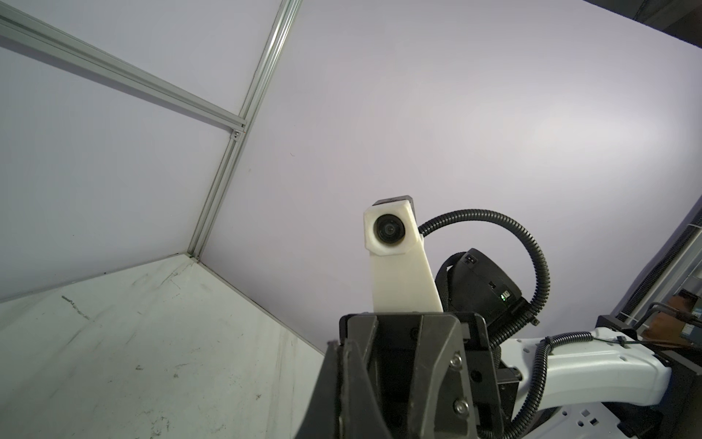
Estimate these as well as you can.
How far does the spot at (572, 108) lie from the point of view of this shot?
[A] 53.4 cm
[B] 198.1 cm
[C] 102.8 cm
[D] 381.7 cm
=> A
What depth does the camera see the spot at (529, 355) at?
[A] 112.0 cm
[B] 26.2 cm
[C] 54.2 cm
[D] 12.7 cm
=> B
please estimate depth for the spot at (378, 243)
[A] 17.1 cm
[B] 11.3 cm
=> A
What's the depth to the spot at (348, 349)?
[A] 8.6 cm
[B] 15.3 cm
=> A
